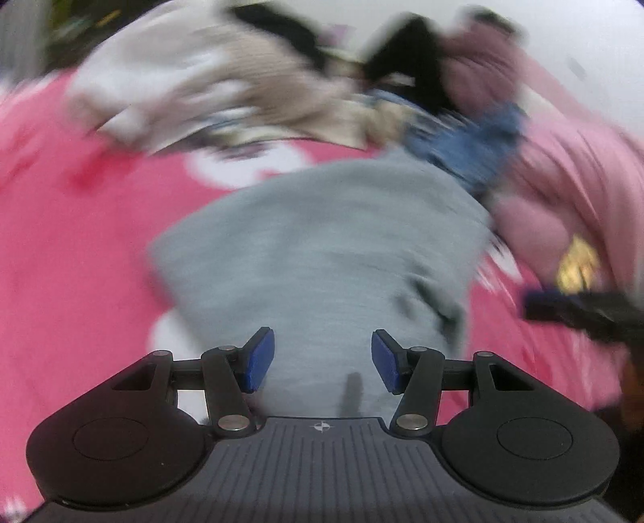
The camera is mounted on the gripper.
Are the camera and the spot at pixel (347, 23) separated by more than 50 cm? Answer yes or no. yes
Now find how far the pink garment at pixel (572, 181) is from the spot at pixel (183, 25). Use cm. 66.6
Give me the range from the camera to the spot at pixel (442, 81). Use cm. 74.9
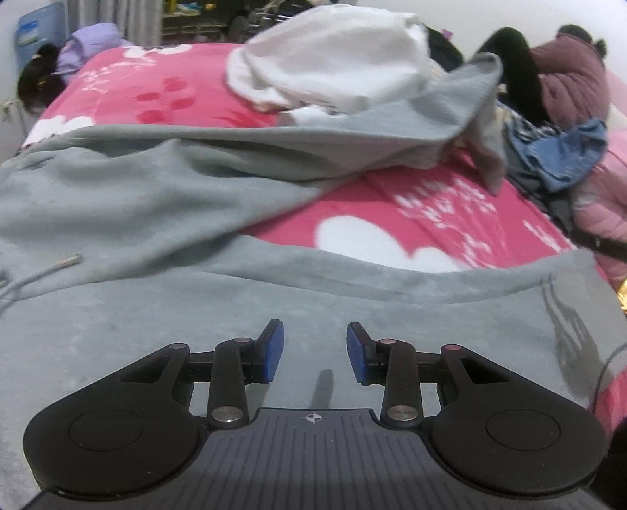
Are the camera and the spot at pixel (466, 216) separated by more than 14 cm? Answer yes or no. yes
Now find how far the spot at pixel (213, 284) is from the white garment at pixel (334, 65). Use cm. 35.2
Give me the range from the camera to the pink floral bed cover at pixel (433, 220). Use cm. 31.3
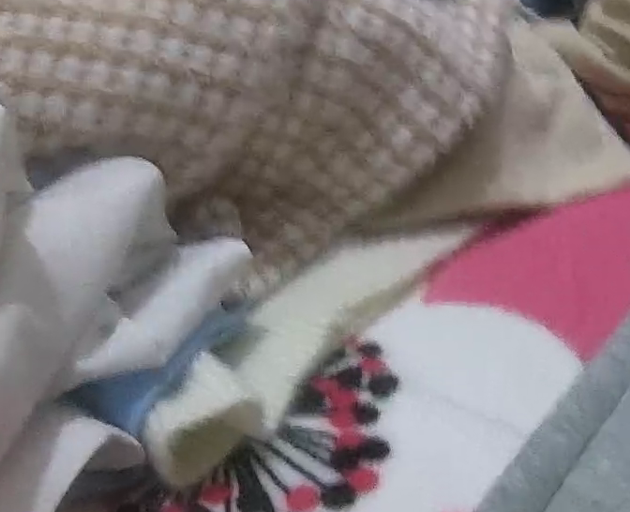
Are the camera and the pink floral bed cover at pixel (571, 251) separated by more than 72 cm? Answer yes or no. no
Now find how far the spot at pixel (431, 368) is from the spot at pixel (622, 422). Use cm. 6.8
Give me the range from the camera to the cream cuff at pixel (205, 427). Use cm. 19.9
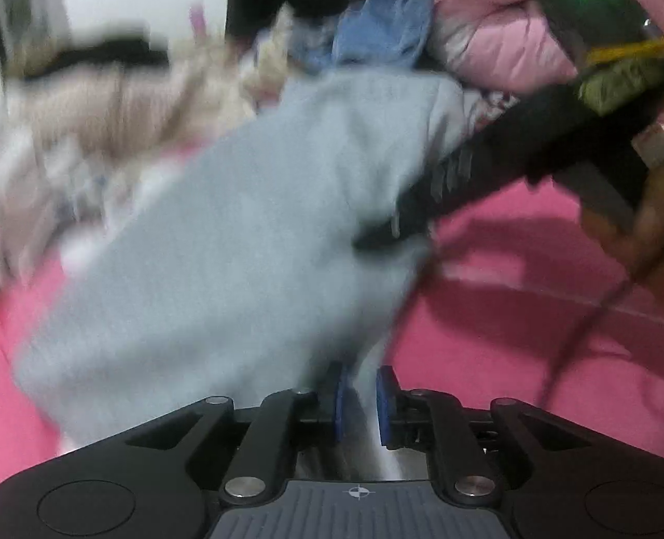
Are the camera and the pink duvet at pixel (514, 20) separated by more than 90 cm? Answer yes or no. no
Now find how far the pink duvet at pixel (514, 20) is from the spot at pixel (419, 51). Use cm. 13.4
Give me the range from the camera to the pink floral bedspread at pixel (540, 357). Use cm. 16.4
